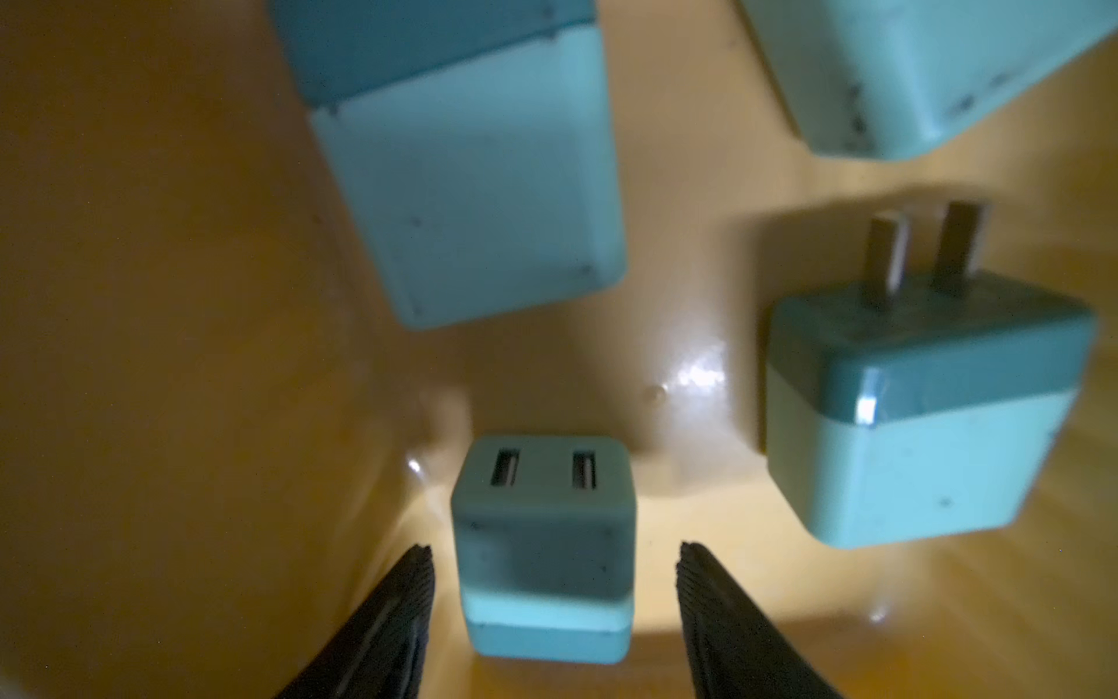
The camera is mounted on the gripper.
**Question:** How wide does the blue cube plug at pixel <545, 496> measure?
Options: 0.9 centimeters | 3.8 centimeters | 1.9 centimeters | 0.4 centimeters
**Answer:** 3.8 centimeters

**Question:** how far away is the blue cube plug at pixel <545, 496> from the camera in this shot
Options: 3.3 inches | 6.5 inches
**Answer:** 3.3 inches

